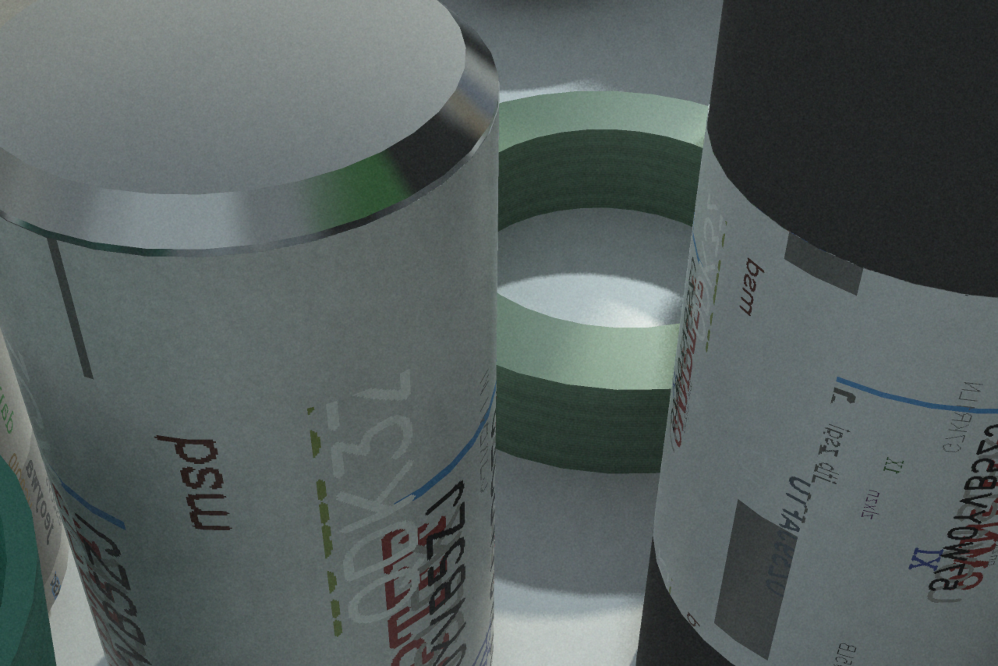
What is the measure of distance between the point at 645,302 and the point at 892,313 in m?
0.175

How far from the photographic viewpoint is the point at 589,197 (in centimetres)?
34.0

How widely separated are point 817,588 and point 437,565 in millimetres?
52

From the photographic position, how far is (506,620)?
0.243 meters

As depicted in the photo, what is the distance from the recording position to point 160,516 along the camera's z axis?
0.162m

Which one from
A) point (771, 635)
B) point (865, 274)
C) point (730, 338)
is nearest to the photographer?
point (865, 274)

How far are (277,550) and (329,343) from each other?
0.112ft

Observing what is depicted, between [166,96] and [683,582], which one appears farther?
[683,582]

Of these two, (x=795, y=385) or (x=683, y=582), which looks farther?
(x=683, y=582)

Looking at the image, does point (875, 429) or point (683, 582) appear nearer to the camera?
point (875, 429)

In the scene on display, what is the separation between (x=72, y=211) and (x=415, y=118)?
0.038m

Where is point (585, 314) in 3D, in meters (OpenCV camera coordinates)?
(0.021, -0.004, 0.309)

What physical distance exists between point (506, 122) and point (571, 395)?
0.097m

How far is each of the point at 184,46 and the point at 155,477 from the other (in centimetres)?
5.2

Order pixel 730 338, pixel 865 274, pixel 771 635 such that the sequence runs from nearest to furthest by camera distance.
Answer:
pixel 865 274
pixel 730 338
pixel 771 635

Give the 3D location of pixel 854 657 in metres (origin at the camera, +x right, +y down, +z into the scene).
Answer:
(0.048, 0.044, 0.175)

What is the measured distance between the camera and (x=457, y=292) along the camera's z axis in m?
0.157

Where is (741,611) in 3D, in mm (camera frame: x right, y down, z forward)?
(34, 39, 181)

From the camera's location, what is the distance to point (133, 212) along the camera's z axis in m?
0.134

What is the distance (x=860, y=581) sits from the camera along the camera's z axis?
0.165 metres

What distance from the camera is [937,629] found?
0.170 m

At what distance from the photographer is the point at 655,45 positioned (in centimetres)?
40.8

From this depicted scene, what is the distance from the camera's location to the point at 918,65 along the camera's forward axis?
122 millimetres
